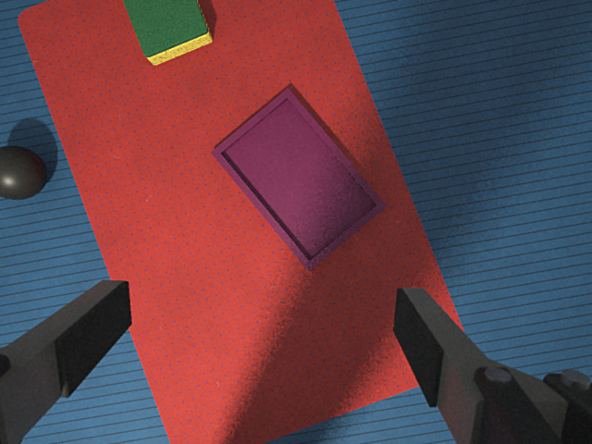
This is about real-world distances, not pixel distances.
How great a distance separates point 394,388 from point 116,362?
312 mm

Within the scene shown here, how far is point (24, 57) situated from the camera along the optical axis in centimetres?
43.9

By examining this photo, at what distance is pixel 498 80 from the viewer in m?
0.420

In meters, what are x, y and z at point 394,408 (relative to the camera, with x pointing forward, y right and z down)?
(0.415, 0.108, 0.204)

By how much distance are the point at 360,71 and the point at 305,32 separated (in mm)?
76

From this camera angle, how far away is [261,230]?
425 millimetres

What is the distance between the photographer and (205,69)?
431mm

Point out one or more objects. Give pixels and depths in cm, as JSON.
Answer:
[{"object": "ball", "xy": [21, 173], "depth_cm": 38.7}, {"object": "tray", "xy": [299, 179], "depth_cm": 42.2}, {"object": "sponge", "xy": [167, 27], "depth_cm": 40.8}]

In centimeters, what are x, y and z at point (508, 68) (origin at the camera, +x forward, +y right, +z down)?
(42.0, 23.5, -16.9)

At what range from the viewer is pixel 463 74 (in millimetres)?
421

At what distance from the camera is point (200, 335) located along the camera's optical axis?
424 millimetres

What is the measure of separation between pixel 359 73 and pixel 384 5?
0.082 m

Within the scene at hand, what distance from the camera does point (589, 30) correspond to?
41.8cm

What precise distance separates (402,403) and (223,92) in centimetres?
39.9

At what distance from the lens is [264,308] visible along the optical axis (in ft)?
1.387
